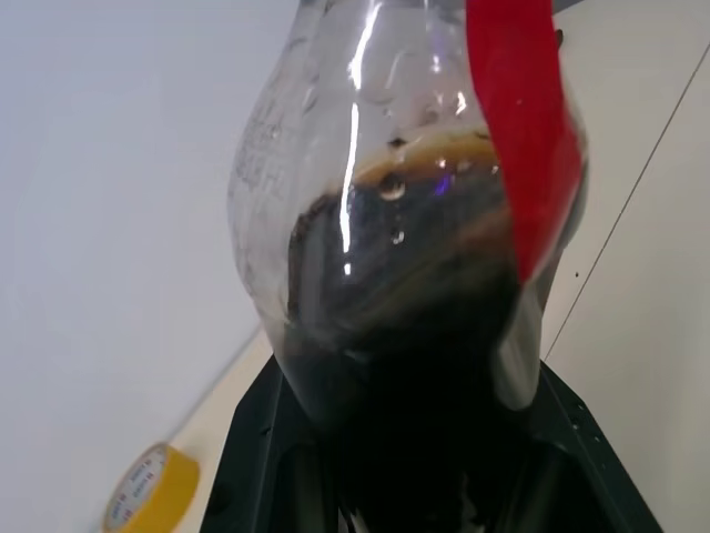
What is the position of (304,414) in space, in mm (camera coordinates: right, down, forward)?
(-7, 21, 64)

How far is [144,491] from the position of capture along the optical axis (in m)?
0.413

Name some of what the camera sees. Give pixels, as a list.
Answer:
- hasty tilt could spill drink (422, 322)

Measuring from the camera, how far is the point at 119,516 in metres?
0.422

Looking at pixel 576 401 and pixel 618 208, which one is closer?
pixel 576 401

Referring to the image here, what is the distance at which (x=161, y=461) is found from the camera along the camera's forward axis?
43.0 centimetres

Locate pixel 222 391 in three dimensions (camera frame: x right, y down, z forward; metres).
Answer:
(-0.159, 0.148, 0.532)

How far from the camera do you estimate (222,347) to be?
561 mm

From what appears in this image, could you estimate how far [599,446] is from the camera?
63 millimetres

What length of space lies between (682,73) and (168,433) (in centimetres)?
64.1

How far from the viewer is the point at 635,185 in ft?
1.018

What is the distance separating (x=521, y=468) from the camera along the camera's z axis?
6.4 cm

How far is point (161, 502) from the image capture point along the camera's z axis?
0.402 m

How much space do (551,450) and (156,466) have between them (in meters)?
0.463

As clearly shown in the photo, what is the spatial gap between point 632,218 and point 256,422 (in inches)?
12.16
